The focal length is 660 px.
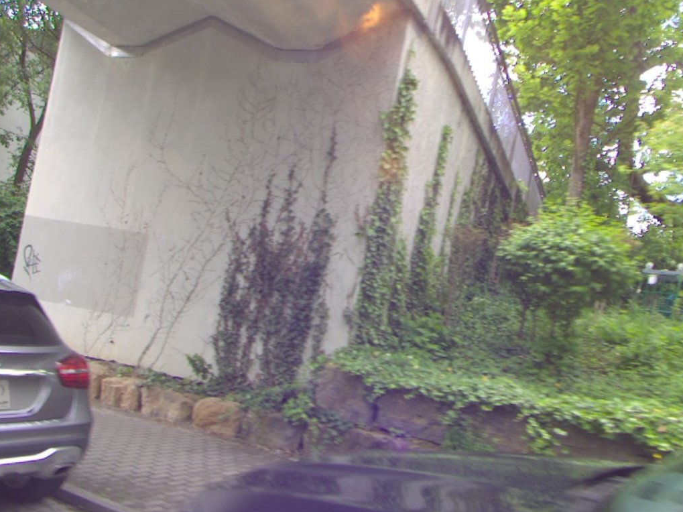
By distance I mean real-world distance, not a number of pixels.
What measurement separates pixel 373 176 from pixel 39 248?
5381 mm

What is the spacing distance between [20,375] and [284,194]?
4941 millimetres

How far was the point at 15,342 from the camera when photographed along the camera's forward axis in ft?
12.3

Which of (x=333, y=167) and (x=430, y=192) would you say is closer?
(x=333, y=167)

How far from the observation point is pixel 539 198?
1606 cm

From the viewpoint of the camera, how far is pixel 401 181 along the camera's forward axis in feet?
27.2

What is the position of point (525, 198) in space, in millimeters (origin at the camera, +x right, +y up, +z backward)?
(4116, 1223, -14749)

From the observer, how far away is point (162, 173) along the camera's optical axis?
30.4 feet

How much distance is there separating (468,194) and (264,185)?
3872 millimetres

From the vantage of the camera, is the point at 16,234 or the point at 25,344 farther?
the point at 16,234

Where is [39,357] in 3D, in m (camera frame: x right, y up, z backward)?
(-1.75, -0.57, -3.89)

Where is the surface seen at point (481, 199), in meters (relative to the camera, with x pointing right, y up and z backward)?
(2.44, 0.94, -11.54)

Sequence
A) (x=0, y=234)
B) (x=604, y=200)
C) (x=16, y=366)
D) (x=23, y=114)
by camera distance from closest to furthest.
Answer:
1. (x=16, y=366)
2. (x=0, y=234)
3. (x=604, y=200)
4. (x=23, y=114)

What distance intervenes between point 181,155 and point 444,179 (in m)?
3.74

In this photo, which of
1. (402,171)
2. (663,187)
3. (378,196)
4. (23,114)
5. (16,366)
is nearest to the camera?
(16,366)

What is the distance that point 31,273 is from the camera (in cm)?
1009

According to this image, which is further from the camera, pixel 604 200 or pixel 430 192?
pixel 604 200

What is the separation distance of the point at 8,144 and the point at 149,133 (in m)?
7.57

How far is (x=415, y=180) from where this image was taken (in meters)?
8.83

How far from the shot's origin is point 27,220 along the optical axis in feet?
33.7

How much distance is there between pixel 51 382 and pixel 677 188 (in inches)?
220

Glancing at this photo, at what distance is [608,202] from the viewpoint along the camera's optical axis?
14425mm

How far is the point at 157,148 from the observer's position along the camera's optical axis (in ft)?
30.7
